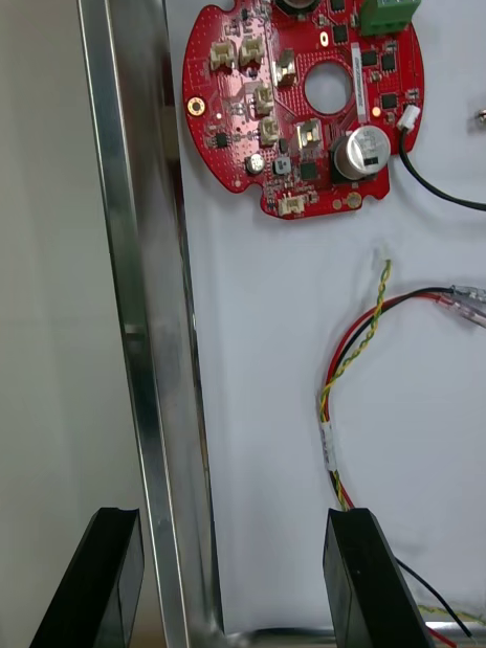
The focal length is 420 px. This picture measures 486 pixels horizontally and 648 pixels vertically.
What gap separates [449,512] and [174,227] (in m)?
0.178

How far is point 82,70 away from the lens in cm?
16.0

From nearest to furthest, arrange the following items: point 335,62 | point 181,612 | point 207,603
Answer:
point 335,62 → point 181,612 → point 207,603

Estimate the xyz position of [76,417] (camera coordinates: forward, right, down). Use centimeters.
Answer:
(19.2, -7.8, 4.4)

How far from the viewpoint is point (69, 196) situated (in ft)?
0.558

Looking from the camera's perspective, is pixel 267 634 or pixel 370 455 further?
pixel 267 634

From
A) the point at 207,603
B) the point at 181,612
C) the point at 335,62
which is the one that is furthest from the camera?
the point at 207,603

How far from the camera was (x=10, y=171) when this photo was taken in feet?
0.553

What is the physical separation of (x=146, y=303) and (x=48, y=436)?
3.96 inches

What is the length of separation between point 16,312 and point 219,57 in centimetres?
13.5

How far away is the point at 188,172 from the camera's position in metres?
0.165

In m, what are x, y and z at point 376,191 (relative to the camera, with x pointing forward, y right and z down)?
(0.159, 0.051, -0.051)

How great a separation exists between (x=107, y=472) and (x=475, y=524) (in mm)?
174

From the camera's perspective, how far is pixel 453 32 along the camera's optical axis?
15.1cm

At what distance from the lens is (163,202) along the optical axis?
15.5 cm

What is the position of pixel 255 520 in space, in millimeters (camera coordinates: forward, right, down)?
(197, 6, 94)

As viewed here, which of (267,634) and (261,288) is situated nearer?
(261,288)

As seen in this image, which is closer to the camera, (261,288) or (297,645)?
(261,288)

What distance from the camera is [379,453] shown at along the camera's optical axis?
0.613ft

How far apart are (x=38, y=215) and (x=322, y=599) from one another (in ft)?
0.736

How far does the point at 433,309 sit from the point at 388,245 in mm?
33

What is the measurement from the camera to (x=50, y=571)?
0.212 m

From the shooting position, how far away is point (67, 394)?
7.47 inches
